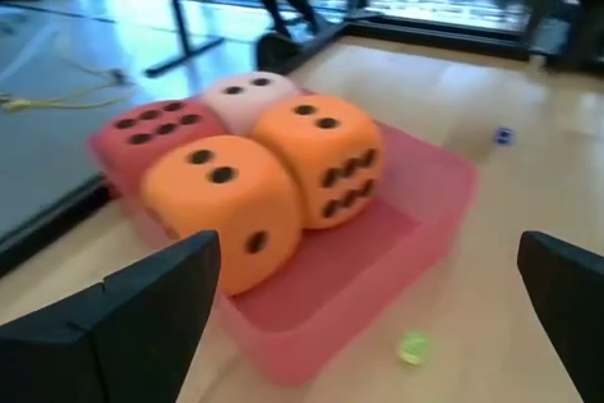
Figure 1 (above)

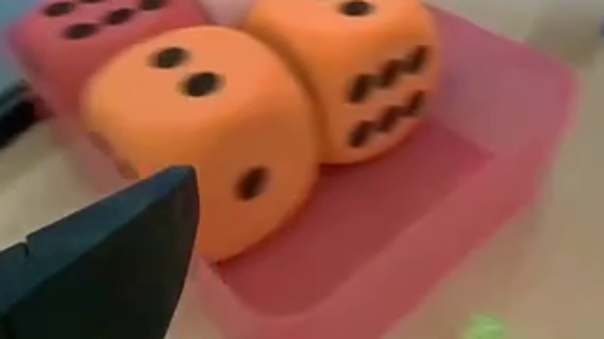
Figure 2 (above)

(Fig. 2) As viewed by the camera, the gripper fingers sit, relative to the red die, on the right.
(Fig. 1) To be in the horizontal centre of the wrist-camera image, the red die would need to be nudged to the right.
